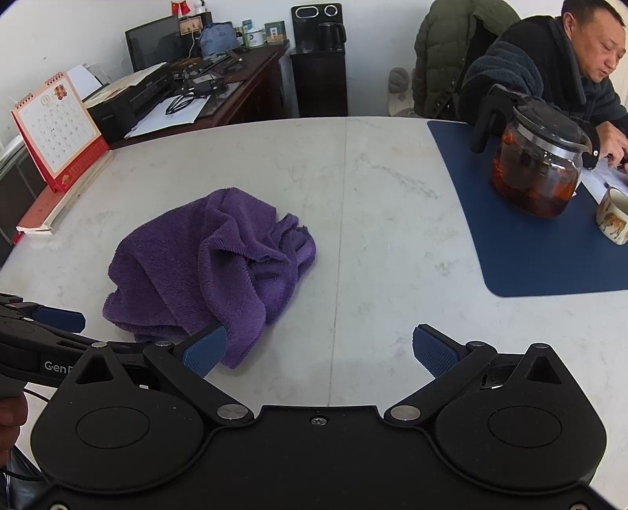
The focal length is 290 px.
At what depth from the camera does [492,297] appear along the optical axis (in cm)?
25.4

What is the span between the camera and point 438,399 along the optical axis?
58mm

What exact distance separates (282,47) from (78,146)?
131.1 centimetres

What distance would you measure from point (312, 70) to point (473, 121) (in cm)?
127.3

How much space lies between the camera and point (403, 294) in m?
0.27

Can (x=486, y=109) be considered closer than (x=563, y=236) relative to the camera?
No

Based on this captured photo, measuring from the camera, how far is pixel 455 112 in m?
0.97

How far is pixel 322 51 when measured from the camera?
138.0 centimetres

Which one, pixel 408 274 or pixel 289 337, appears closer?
pixel 289 337

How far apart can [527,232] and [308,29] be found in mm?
1732

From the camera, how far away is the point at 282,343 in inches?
9.85

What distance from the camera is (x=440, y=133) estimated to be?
46.1 cm

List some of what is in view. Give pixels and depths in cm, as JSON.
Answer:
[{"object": "blue mat", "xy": [530, 251], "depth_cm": 28.2}, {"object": "towel", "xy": [204, 271], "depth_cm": 22.5}]

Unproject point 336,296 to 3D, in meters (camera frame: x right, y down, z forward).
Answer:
(0.018, 0.040, 0.276)

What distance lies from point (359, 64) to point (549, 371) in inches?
78.27

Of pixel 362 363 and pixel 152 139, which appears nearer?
pixel 362 363

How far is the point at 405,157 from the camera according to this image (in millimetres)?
416

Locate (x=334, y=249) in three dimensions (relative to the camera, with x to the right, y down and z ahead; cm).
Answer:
(1.8, -0.5, 31.3)
